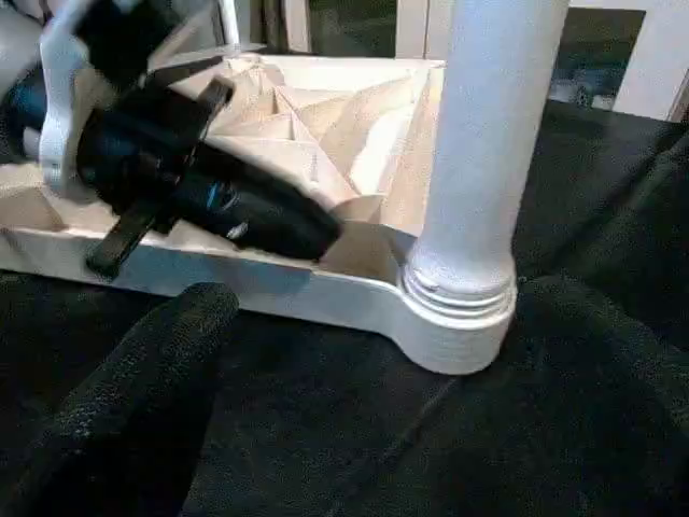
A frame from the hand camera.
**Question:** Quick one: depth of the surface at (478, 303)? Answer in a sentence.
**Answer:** The surface at (478, 303) appears at a camera distance of 22.0cm.

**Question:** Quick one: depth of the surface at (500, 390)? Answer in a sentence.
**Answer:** The surface at (500, 390) appears at a camera distance of 23.2cm.

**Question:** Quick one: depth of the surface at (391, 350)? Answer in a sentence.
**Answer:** The surface at (391, 350) appears at a camera distance of 25.7cm.

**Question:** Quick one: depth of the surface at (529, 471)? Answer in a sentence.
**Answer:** The surface at (529, 471) appears at a camera distance of 19.6cm.

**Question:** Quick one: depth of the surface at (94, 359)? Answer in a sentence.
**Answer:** The surface at (94, 359) appears at a camera distance of 25.4cm.

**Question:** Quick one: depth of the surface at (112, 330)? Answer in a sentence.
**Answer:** The surface at (112, 330) appears at a camera distance of 27.3cm.

